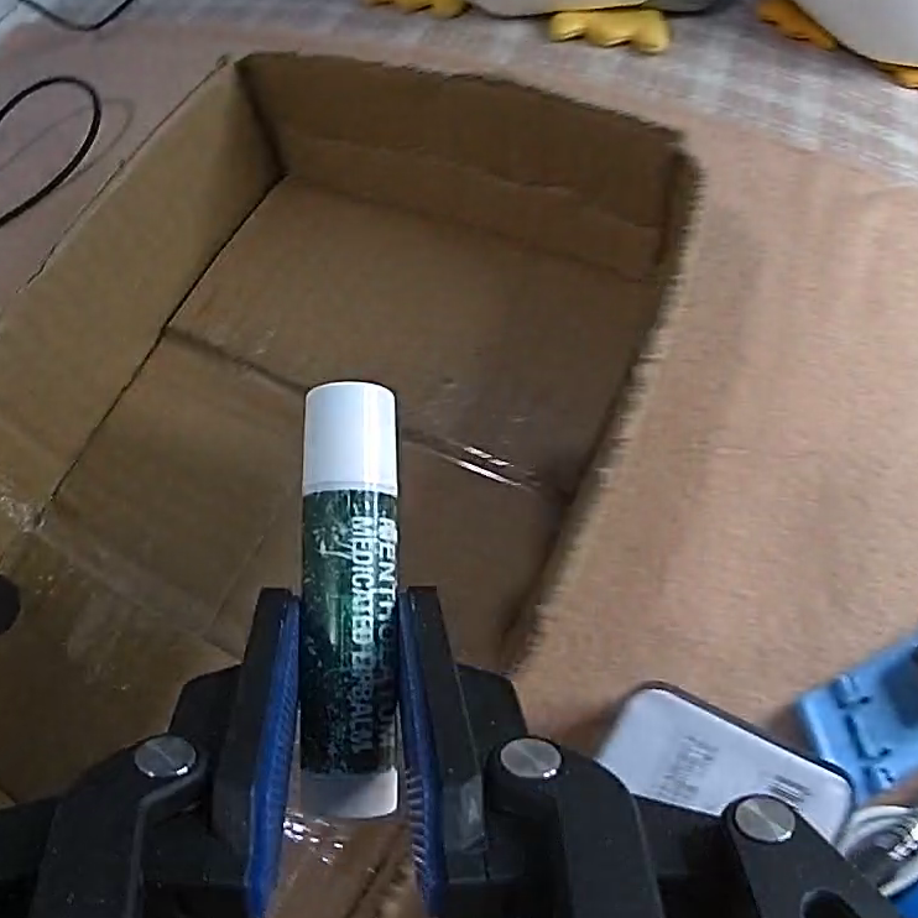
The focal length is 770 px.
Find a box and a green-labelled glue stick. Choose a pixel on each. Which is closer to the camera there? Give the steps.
Box: at (469, 245), depth ~ 26.1 cm
Green-labelled glue stick: at (345, 418), depth ~ 12.8 cm
Compare the depths: 12.8 < 26.1
Answer: green-labelled glue stick
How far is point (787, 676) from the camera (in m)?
0.177
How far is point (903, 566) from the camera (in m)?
0.180
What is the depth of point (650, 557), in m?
0.203
